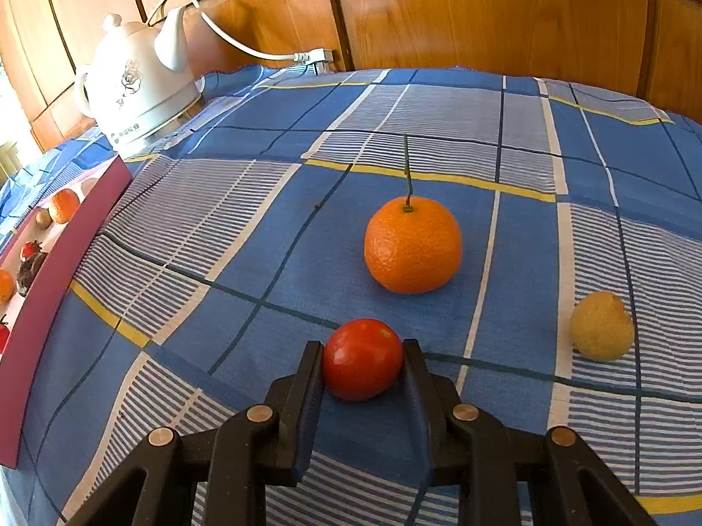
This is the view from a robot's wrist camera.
Q1. How wide is the red tomato at pixel x=363, y=356, so I know how far to open the claw, in centimeters? Digits only.
A1. 2.7

Q2. Jaw opening for the mandarin at pixel x=414, y=249, in centimeters? Digits only.
A2. 3.9

Q3. So how far away from us is the stem at pixel x=408, y=209 in this picture, in centimeters? Digits only.
A3. 12.9

